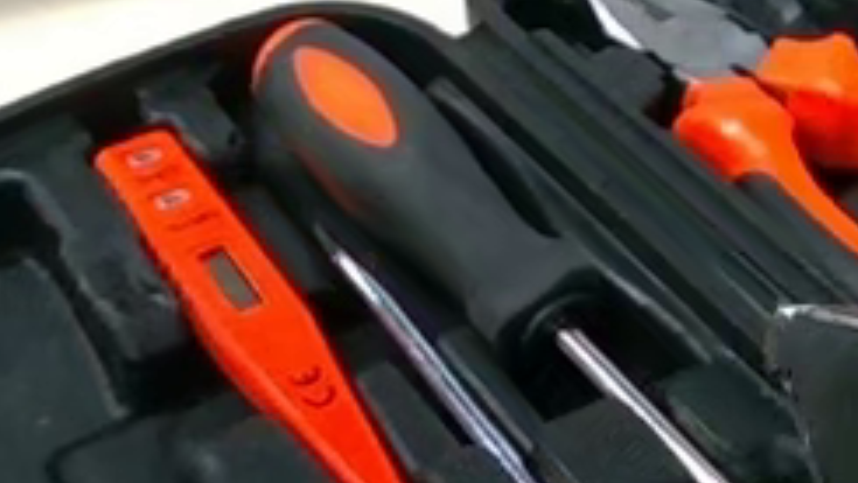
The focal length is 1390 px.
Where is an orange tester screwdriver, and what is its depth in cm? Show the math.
Location: (253, 323)
Edge pixels: (267, 412), (338, 360)
Size in the image = √((338 - 267)² + (412 - 360)²) = 88 px
Physical size ≈ 1.5 cm
Depth = focal length · physical size / size in the image = 1390 · 1.5 / 88 = 23.7 cm
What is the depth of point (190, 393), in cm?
24.1
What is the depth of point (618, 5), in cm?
28.2
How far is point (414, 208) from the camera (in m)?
0.240
